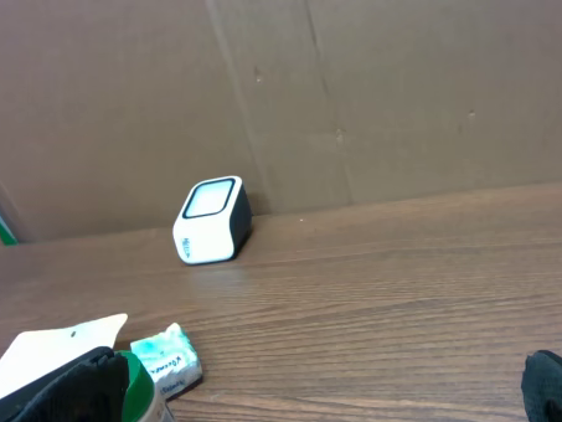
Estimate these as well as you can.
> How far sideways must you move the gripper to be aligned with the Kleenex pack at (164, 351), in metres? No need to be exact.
left 0.16 metres
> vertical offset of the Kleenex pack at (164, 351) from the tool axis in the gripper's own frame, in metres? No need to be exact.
down 0.20 metres
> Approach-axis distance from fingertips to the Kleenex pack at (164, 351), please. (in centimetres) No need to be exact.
approx. 22 centimetres
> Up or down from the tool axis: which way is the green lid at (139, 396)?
down
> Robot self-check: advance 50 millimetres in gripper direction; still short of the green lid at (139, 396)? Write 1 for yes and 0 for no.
1
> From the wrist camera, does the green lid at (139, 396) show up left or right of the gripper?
left
